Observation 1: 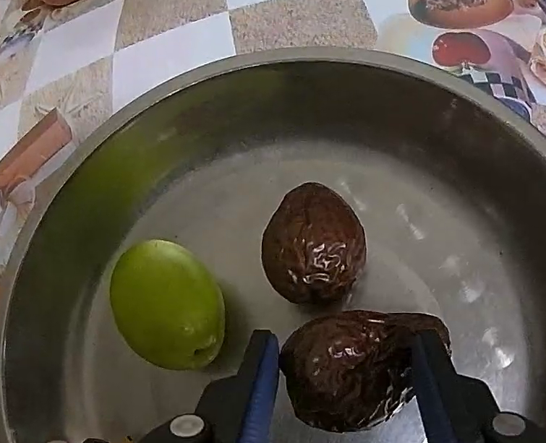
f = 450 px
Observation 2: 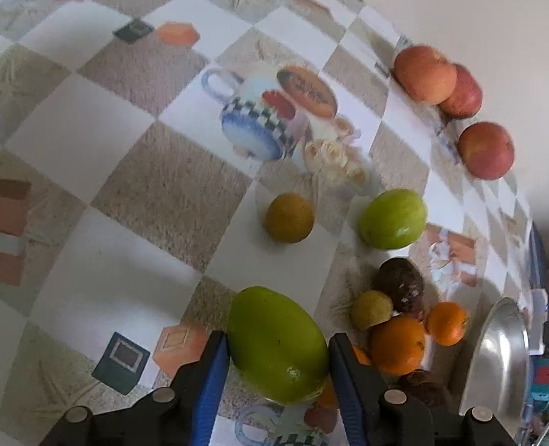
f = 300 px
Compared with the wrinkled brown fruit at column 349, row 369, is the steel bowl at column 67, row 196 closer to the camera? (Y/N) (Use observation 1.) N
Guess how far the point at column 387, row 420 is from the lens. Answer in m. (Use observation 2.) It's roughly 0.065 m from the lens.
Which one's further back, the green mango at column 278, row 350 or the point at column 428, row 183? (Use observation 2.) It would be the point at column 428, row 183.
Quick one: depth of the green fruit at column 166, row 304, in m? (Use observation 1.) Its depth is about 0.136 m.
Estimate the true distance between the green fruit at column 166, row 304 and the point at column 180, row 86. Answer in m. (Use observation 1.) My estimate is 0.086 m.
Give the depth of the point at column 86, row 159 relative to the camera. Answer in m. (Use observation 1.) I'd estimate 0.169 m.
